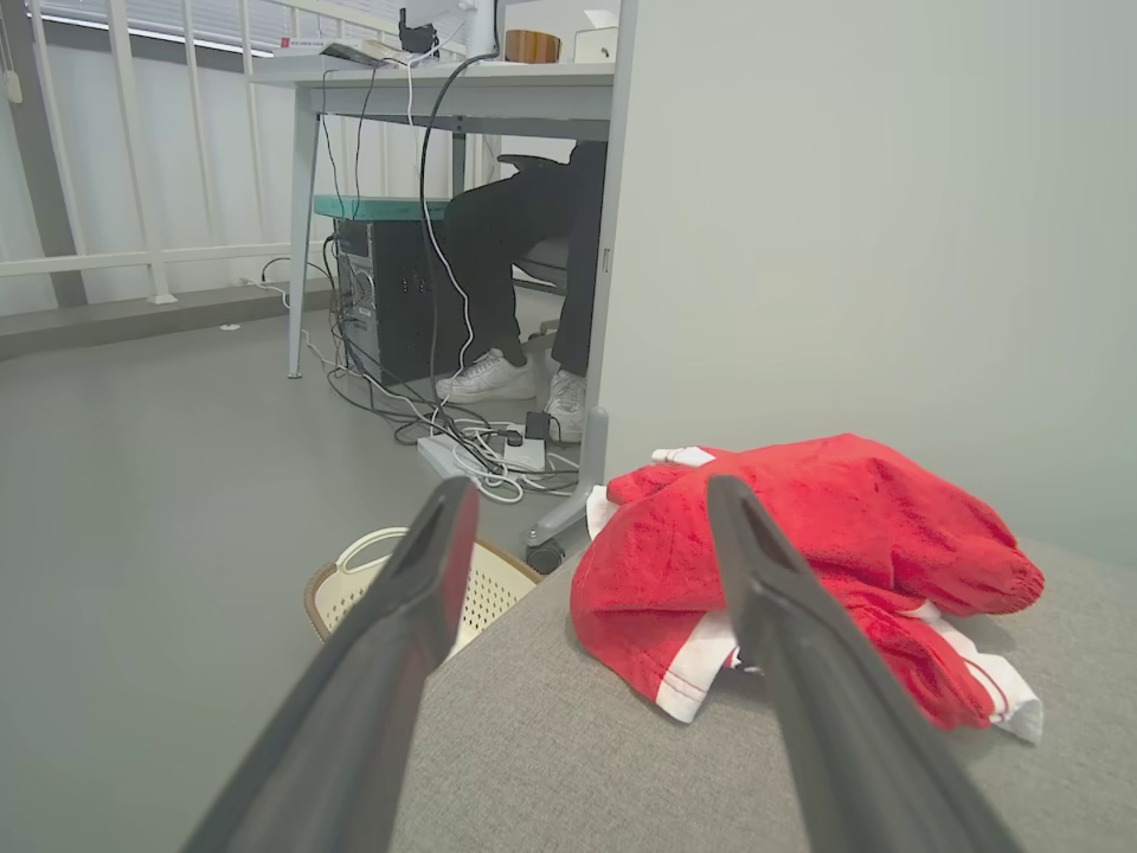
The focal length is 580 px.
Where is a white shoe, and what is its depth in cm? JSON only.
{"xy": [490, 380], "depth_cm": 158.0}
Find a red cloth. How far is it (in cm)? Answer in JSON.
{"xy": [901, 540], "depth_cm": 29.0}
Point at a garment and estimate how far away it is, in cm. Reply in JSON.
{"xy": [538, 205], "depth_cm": 152.3}
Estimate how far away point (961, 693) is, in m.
0.239
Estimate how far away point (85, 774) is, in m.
0.561
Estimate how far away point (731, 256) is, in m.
0.816
